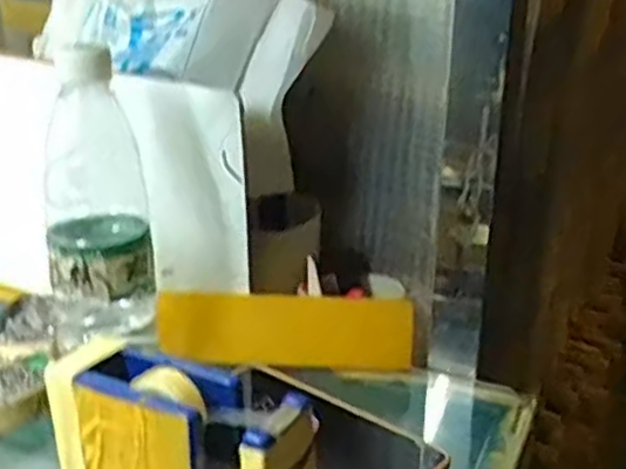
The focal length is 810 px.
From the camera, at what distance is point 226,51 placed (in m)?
0.59

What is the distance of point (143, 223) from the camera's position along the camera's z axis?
0.55 metres

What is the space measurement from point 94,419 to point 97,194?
17.3 cm

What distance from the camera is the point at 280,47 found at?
1.902 ft

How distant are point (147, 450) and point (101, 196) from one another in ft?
0.65

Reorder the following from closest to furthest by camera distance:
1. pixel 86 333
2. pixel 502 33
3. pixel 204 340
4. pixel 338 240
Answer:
pixel 502 33 < pixel 86 333 < pixel 204 340 < pixel 338 240

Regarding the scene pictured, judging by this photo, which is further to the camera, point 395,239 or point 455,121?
point 395,239

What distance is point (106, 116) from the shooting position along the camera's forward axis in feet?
1.67

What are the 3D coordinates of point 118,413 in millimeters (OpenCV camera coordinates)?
(-95, 88, 400)

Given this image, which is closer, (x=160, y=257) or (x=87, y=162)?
(x=87, y=162)

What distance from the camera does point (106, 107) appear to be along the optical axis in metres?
0.50

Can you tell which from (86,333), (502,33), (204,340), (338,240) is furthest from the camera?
(338,240)

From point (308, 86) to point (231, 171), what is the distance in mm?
145

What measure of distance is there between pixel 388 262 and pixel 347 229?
0.152 feet

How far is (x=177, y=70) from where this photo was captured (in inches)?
23.00

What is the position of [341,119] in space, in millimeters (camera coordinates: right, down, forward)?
(23, -94, 659)

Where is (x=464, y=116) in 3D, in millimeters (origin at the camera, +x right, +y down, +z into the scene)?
(95, -74, 507)

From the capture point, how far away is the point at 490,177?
0.52 m

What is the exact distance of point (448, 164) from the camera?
1.744 feet

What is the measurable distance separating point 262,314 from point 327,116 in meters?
0.18

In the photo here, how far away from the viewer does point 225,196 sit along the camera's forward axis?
1.885ft

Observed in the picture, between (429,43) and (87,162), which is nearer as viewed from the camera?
(87,162)

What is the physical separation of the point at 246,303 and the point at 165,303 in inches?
2.40
